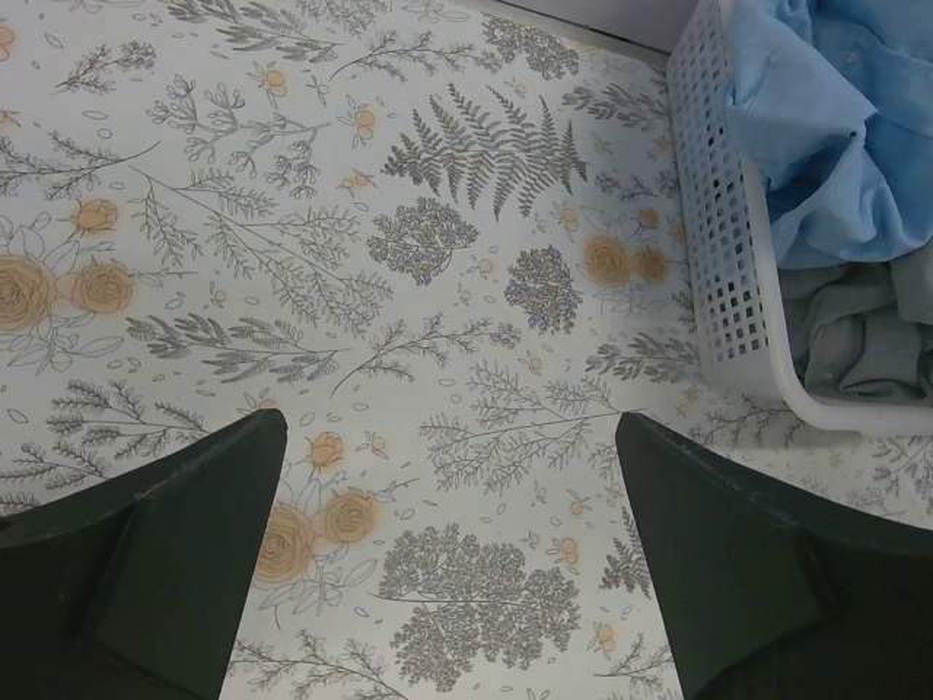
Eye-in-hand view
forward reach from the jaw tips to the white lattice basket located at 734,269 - 0.196 m.
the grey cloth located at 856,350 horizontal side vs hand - Right.
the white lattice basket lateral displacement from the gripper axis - Right 0.180 m.
